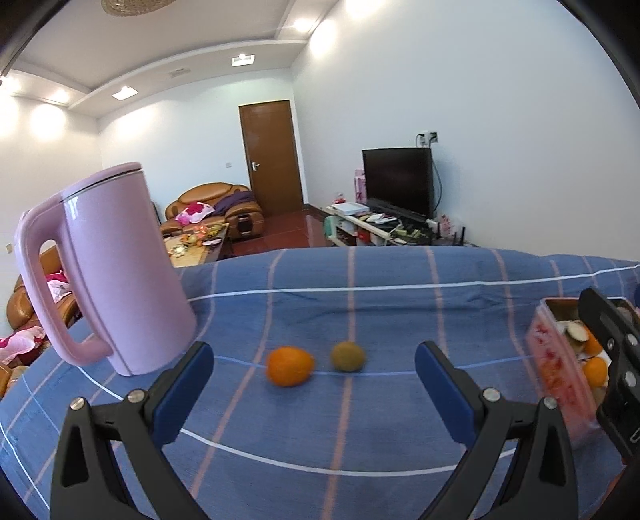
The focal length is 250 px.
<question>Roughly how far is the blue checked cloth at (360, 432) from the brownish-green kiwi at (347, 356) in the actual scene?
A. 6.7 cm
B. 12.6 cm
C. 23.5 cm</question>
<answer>A</answer>
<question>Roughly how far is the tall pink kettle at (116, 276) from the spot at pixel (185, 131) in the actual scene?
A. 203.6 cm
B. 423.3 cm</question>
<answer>B</answer>
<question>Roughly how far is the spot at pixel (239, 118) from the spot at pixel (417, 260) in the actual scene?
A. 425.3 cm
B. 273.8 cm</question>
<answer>A</answer>
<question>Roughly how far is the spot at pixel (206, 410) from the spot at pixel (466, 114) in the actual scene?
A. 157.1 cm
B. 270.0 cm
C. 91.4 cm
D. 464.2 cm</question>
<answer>A</answer>
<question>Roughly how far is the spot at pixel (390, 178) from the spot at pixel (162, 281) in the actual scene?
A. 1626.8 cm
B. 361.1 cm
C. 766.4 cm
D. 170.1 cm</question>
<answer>D</answer>
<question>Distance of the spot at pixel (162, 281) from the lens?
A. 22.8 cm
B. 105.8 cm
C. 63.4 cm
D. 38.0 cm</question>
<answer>A</answer>
